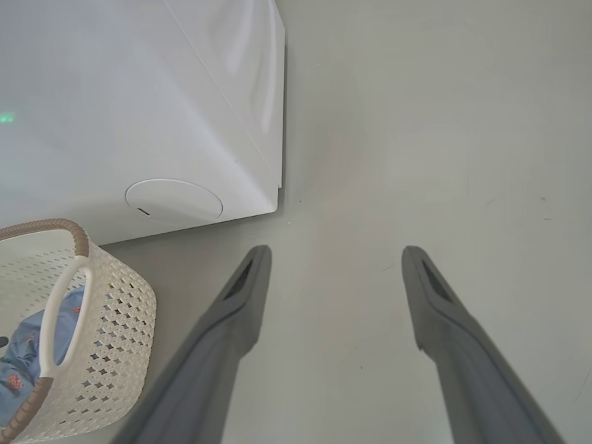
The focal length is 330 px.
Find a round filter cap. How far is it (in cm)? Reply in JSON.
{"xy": [172, 200], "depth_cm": 38.1}
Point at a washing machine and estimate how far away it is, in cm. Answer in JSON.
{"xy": [96, 95], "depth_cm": 24.5}
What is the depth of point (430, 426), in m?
0.277
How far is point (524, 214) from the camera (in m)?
0.348
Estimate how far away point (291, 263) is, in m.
0.391
